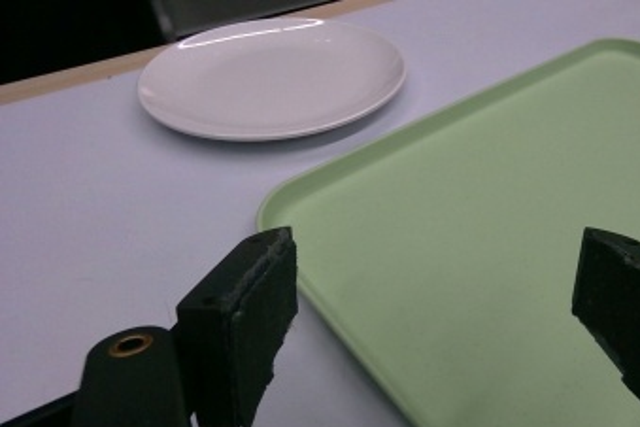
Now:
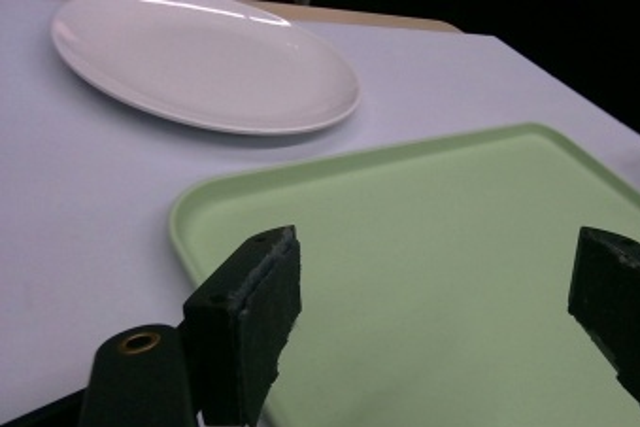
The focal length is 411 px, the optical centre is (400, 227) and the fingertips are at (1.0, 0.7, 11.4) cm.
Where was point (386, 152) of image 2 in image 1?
[442, 114]
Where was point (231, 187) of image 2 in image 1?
[304, 186]
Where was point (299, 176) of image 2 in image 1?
[362, 161]
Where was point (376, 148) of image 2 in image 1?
[432, 112]
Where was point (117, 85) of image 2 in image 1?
[195, 124]
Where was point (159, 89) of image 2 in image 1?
[229, 117]
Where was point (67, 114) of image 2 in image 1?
[164, 159]
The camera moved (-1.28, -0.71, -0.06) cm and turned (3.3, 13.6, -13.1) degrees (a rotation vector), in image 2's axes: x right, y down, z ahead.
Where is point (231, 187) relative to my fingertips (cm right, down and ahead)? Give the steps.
In image 1: (304, 186)
Lens distortion: small
Corrected for the turn = (304, 186) rotated by (-3.3, -13.6, 13.1) degrees = (205, 173)
Shift in x = 205 − 231 = -26 px
Pixels from centre = 205 − 400 = -195 px
Depth = (focal length × move right − pixels from centre × move ahead) / shift = (411 × (-1.28) − (-195) × (-0.06)) / (-26) = (-526.08 − 11.7) / (-26) = -537.78 / (-26) = 20.7 cm
Right of the camera = (x − centre x) × depth / focal length = (231 − 400) × 20.7 / 411 = -8.5 cm
Down from the camera = (y − centre y) × depth / focal length = (187 − 227) × 20.7 / 411 = -2.0 cm
From the fingertips = (right, down, depth) − fingertips = (-8.5, -2.0, 20.7) − (1.0, 0.7, 11.4) = (-9.5, -2.7, 9.3) cm
Between the fingers? no
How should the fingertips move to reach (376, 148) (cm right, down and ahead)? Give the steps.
In image 1: (432, 112)
Lens distortion: small
Corrected for the turn = (432, 112) rotated by (-3.3, -13.6, 13.1) degrees = (357, 136)
Shift in x = 357 − 376 = -19 px
Pixels from centre = 357 − 400 = -43 px
Depth = (focal length × move right − pixels from centre × move ahead) / shift = (411 × (-1.28) − (-43) × (-0.06)) / (-19) = (-526.08 − 2.58) / (-19) = -528.66 / (-19) = 27.8 cm
Right of the camera = (x − centre x) × depth / focal length = (376 − 400) × 27.8 / 411 = -1.6 cm
Down from the camera = (y − centre y) × depth / focal length = (148 − 227) × 27.8 / 411 = -5.3 cm
From the fingertips = (right, down, depth) − fingertips = (-1.6, -5.3, 27.8) − (1.0, 0.7, 11.4) = (-2.6, -6.0, 16.4) cm
Between the fingers? no
